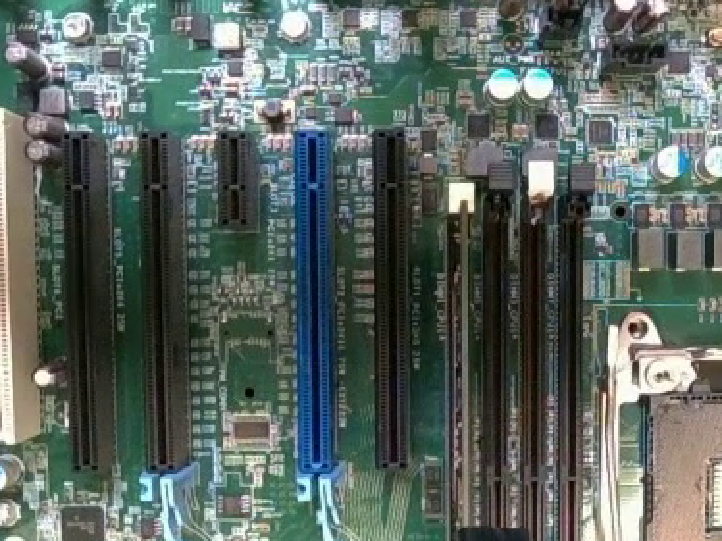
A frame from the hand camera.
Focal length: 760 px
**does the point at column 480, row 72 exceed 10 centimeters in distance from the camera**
Yes

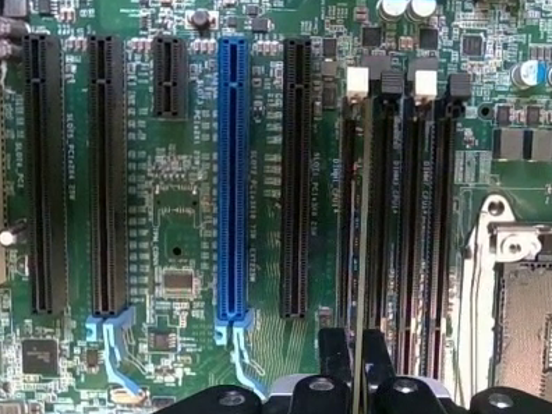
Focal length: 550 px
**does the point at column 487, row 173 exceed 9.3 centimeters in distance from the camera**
Yes

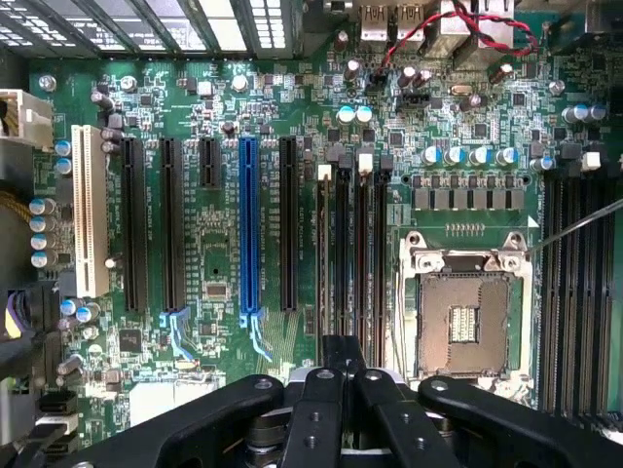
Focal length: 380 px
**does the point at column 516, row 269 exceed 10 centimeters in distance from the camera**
Yes

